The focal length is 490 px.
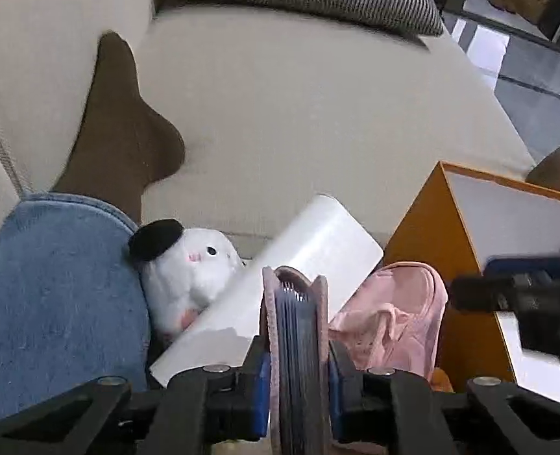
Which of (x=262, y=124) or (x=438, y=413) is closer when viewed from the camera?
(x=438, y=413)

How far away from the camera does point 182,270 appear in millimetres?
310

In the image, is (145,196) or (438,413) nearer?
(438,413)

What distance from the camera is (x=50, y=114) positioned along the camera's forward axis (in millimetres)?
427

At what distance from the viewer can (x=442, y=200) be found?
0.36 m

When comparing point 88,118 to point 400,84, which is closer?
point 88,118

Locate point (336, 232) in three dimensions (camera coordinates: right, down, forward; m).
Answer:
(0.035, 0.003, 0.304)

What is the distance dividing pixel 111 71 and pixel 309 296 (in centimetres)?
47.1

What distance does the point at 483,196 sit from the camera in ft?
1.33

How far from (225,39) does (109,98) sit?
26.6cm

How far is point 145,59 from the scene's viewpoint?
619 mm

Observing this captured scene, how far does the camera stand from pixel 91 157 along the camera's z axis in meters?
0.43

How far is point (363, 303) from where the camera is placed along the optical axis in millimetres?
291

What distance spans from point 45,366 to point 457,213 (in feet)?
0.91

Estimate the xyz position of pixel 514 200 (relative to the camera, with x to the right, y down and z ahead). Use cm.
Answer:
(21.4, -2.6, 41.6)

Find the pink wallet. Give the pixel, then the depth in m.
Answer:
(297,372), 0.132 m

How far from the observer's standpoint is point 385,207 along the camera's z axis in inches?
19.68

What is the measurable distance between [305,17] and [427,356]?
0.72 metres
